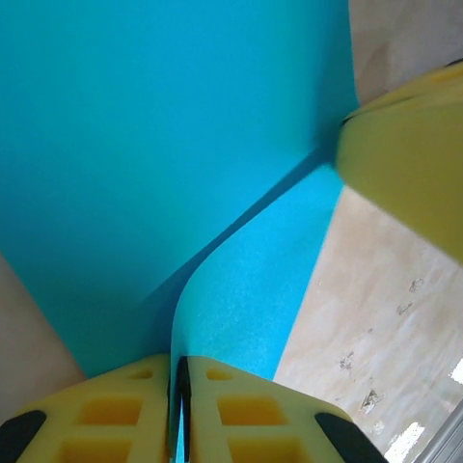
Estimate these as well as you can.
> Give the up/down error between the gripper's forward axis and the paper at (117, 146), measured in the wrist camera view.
Just 5.6 centimetres up.
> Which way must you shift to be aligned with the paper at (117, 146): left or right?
For the paper at (117, 146), it's left.
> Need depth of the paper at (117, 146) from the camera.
It's roughly 7.0 centimetres from the lens.
